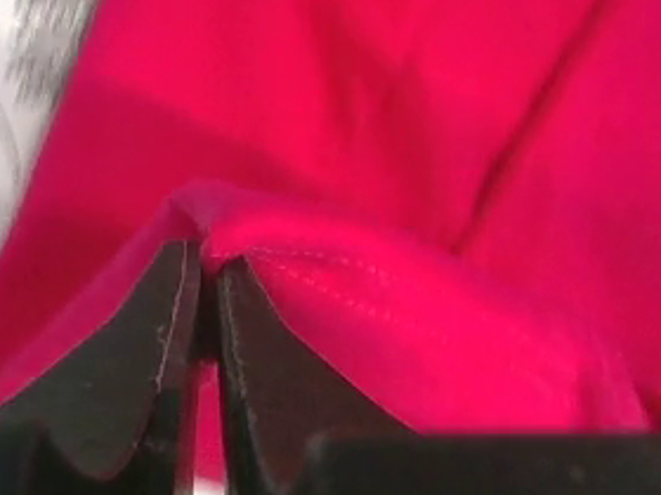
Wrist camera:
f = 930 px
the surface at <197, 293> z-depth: 12.2 centimeters
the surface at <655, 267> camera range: 31.8 centimeters
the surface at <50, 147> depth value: 23.0 centimeters
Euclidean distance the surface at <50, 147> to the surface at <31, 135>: 0.6 centimeters
